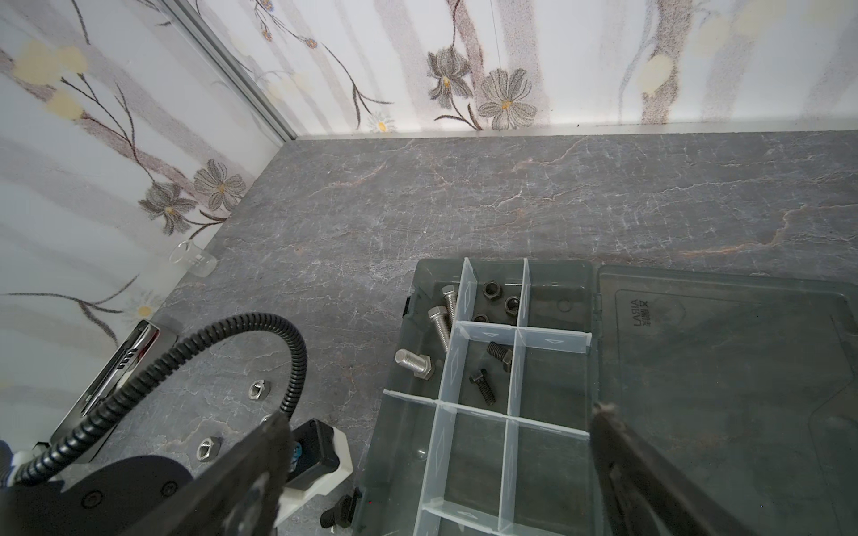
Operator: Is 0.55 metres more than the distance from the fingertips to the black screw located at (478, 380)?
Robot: Yes
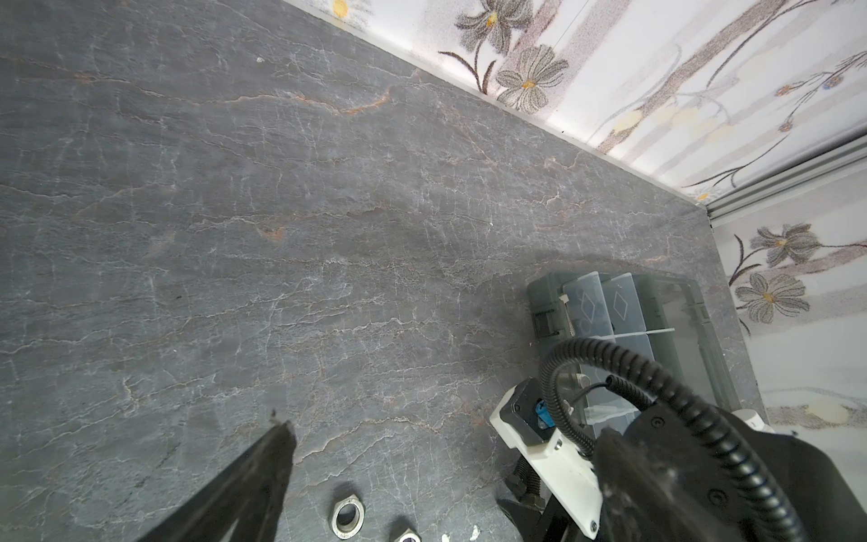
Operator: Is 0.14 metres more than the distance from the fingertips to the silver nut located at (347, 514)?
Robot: No
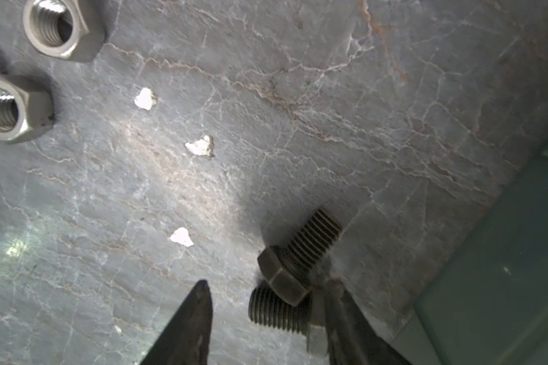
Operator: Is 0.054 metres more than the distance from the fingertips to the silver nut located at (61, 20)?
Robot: No
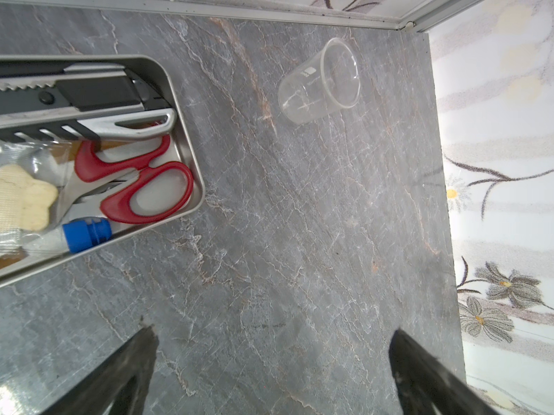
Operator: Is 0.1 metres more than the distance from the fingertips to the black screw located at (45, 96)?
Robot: No
